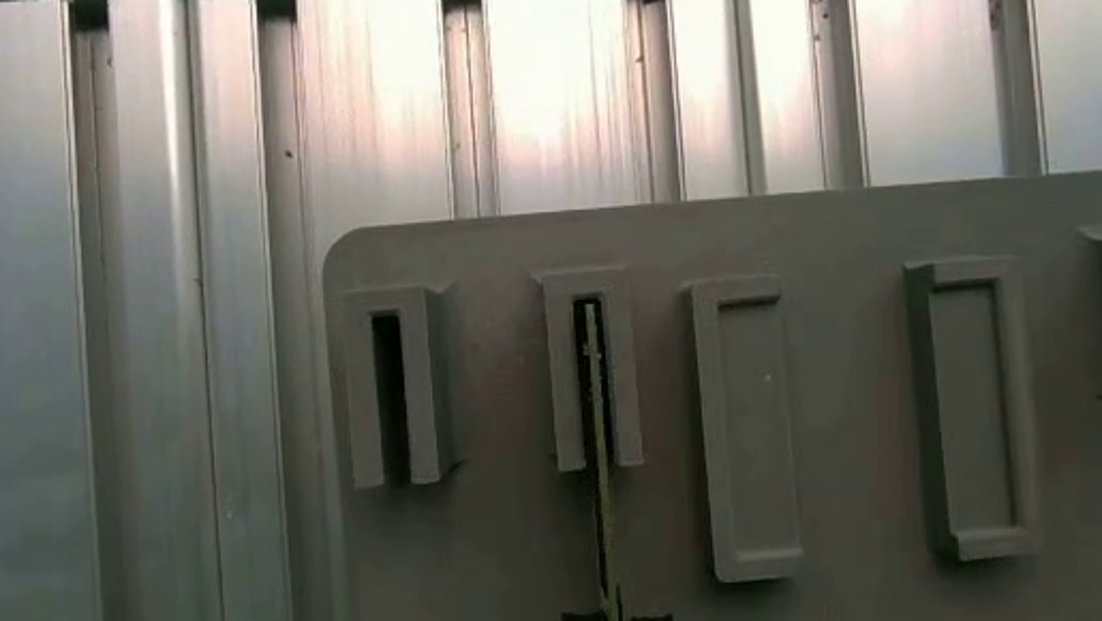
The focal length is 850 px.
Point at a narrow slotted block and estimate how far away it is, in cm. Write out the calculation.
Location: (966, 317)
Opposite edges: (962, 261), (986, 557)
Span in pixels = √((986 − 962)² + (557 − 261)²) = 297 px
True span ≈ 5.8 cm
Depth = focal length × true span / span in pixels = 850 × 5.8 / 297 = 16.6 cm
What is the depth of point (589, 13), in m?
0.183
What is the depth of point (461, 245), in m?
0.174
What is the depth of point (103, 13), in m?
0.185
